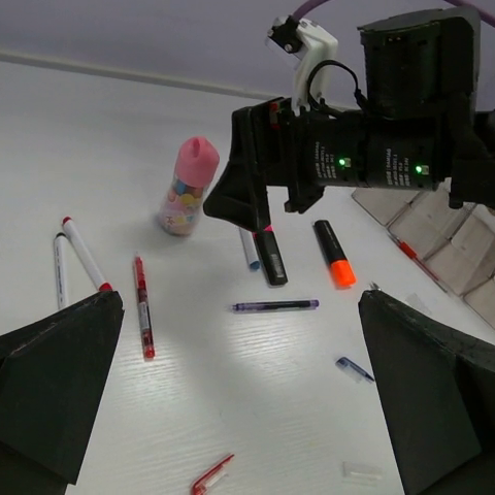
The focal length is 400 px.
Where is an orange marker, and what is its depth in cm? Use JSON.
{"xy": [342, 273], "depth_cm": 53.9}
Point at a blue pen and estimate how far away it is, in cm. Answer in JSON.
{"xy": [342, 363], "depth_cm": 47.6}
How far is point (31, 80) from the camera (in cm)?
54.4
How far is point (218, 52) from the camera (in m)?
0.673
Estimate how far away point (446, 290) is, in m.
0.620
